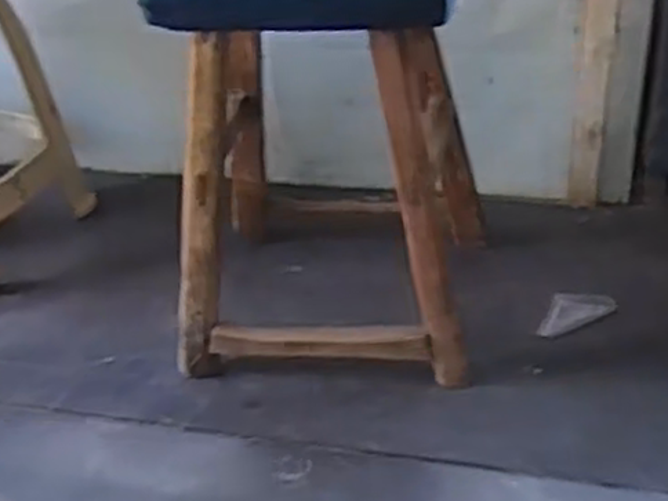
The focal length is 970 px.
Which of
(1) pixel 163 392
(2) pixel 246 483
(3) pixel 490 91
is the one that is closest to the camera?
(2) pixel 246 483

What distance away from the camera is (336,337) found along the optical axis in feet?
4.06

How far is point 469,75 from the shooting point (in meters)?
1.38

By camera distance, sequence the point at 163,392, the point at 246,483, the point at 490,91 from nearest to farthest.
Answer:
the point at 246,483 → the point at 163,392 → the point at 490,91

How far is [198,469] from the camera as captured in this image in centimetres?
107.6

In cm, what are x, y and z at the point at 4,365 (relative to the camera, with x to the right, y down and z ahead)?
(-41.1, 14.4, 121.6)

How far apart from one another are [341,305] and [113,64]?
48.5 cm

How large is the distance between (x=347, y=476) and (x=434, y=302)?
22.3 centimetres

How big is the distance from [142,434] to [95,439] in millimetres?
54

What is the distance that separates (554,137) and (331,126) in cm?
37.5

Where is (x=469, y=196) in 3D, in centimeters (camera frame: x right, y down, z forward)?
(18.1, -7.0, 129.1)

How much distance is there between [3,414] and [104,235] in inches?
16.90

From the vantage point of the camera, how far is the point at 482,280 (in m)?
1.21

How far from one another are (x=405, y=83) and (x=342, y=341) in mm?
360

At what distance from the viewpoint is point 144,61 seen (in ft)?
4.81

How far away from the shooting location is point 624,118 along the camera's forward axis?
136.3 cm

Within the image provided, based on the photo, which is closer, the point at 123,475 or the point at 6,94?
the point at 123,475

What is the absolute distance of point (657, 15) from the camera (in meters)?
1.27

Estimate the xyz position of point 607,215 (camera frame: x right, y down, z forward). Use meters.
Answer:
(0.401, -0.049, 1.412)

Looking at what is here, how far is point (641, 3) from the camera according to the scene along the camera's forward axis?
1.27m

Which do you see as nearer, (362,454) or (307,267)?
(362,454)

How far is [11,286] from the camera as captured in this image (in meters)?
1.35
